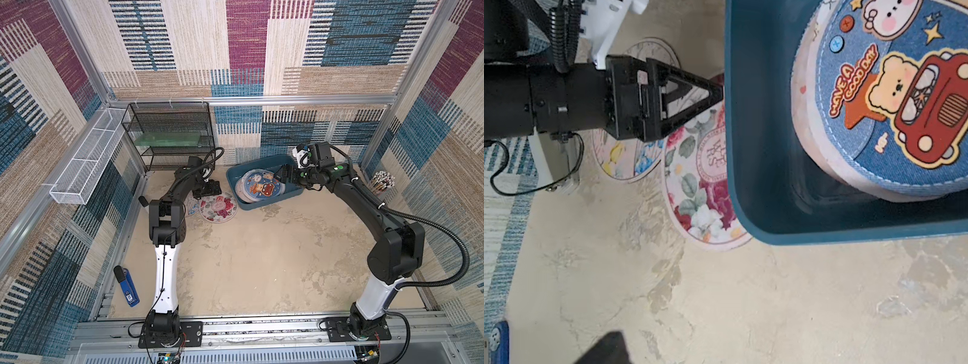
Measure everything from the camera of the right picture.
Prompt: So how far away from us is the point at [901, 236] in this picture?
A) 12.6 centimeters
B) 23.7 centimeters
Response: B) 23.7 centimeters

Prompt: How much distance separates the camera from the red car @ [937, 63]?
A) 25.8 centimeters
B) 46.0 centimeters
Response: A) 25.8 centimeters

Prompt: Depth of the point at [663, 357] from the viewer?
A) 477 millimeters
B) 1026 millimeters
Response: A) 477 millimeters

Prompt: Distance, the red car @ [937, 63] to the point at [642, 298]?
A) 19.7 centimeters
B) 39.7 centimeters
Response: B) 39.7 centimeters

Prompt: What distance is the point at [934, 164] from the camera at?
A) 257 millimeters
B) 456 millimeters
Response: A) 257 millimeters

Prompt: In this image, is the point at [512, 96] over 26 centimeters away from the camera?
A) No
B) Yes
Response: B) Yes

